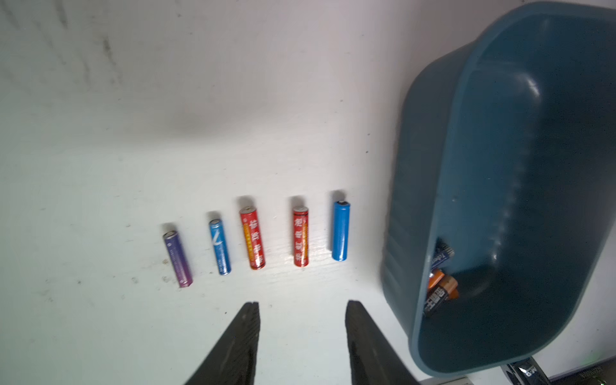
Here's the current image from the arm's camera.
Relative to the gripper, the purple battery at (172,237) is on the left.
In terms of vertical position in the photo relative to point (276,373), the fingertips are further up.
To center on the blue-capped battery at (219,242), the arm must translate left.
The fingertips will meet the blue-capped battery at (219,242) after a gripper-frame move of 6.7cm to the left, 2.1cm down and 6.9cm forward.
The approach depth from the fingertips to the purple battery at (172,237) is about 6.5cm.
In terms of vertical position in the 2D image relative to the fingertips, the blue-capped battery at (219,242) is further up.
